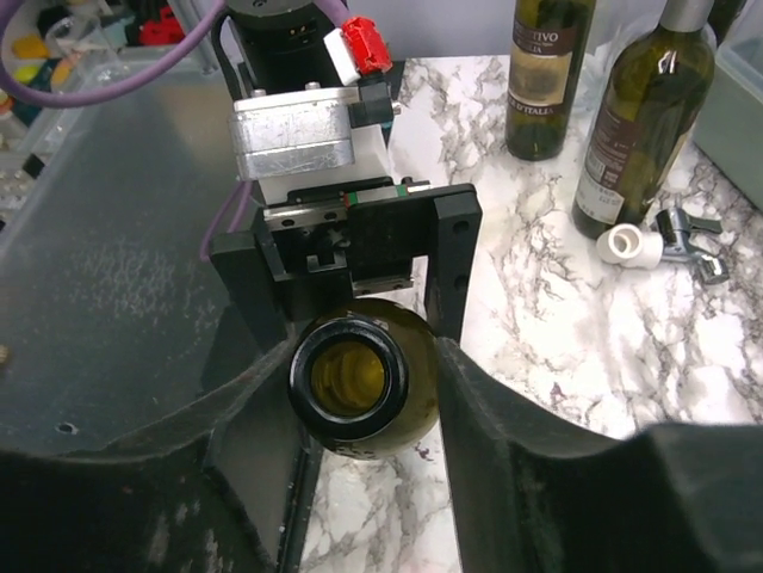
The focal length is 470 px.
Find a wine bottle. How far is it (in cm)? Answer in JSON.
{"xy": [552, 29], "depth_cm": 43.8}
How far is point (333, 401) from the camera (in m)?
0.115
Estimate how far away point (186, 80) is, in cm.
78.4
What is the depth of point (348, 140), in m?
0.161
